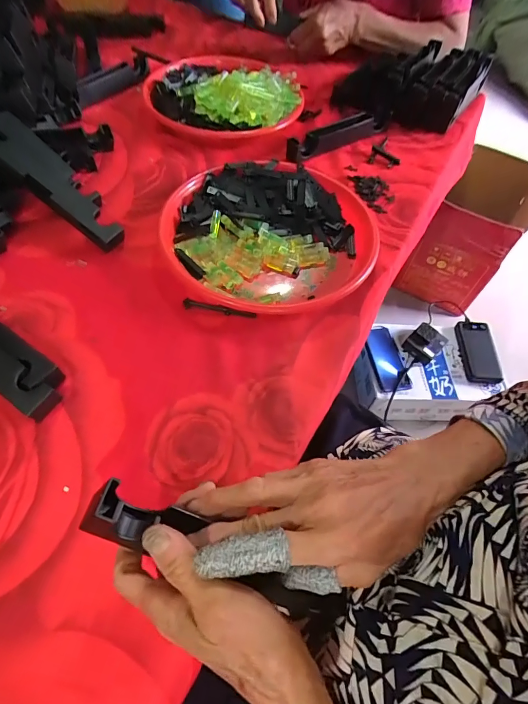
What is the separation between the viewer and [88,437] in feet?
1.11

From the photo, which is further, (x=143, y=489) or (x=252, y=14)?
(x=252, y=14)

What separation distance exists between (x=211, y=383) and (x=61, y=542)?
17.1 cm

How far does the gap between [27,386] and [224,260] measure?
23.6 centimetres

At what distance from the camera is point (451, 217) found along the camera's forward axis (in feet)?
3.12

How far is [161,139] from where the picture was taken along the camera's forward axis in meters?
0.57

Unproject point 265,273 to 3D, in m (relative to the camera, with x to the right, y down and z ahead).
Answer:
(0.002, -0.090, 0.445)

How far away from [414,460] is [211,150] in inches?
19.46

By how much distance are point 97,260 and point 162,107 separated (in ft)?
0.95

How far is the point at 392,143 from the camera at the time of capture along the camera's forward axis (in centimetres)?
62.5

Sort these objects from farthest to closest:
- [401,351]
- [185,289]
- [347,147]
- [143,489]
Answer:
[401,351] → [347,147] → [185,289] → [143,489]

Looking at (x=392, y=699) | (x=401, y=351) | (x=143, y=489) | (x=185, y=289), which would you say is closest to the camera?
(x=392, y=699)

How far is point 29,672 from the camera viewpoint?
257 mm

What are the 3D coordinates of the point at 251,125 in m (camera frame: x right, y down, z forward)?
(-0.019, -0.339, 0.578)

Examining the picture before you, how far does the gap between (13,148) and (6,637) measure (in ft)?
1.56

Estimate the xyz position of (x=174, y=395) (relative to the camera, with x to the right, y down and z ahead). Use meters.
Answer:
(-0.083, 0.040, 0.359)

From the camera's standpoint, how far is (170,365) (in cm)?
37.7

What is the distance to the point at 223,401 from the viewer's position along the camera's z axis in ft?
1.18

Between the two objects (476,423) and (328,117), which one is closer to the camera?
(476,423)

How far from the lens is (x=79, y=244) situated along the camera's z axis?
452mm

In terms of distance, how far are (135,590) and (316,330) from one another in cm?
27.6

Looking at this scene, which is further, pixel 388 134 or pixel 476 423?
pixel 388 134

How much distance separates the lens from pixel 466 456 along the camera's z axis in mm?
298
